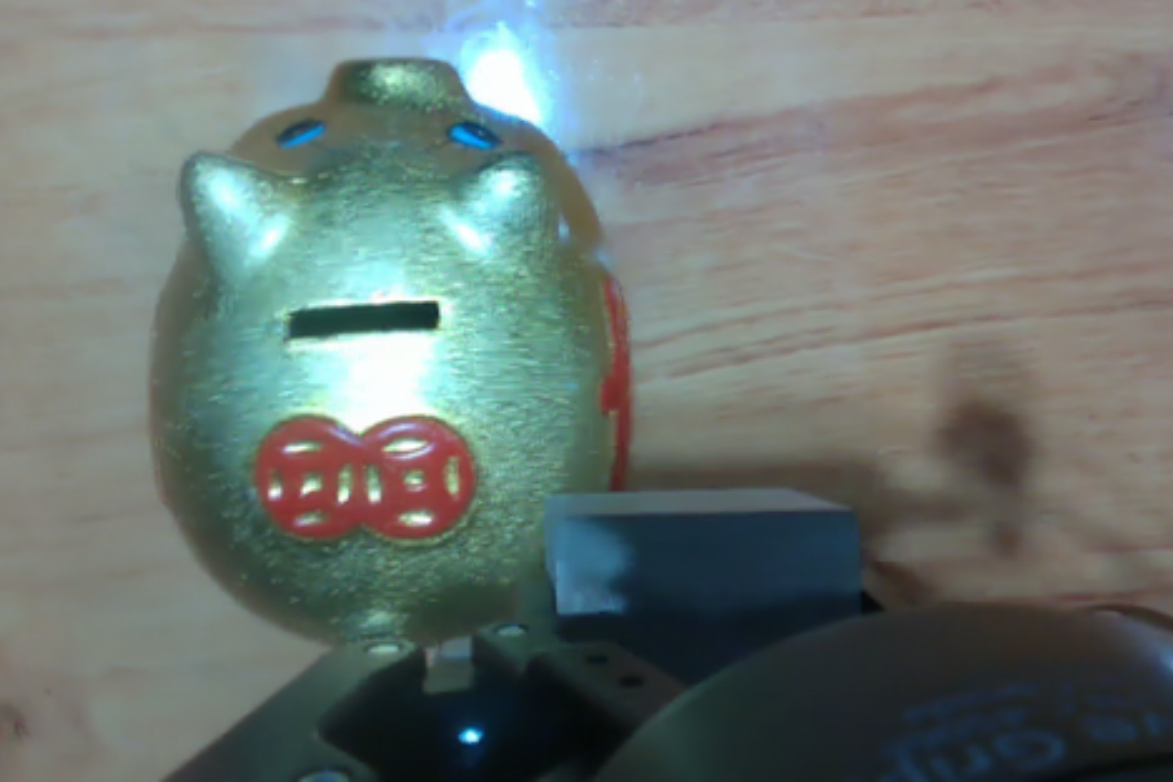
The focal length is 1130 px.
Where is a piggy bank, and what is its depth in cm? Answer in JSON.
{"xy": [392, 344], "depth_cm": 25.9}
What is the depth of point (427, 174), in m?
0.271
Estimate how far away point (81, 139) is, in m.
0.379
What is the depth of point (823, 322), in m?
0.375
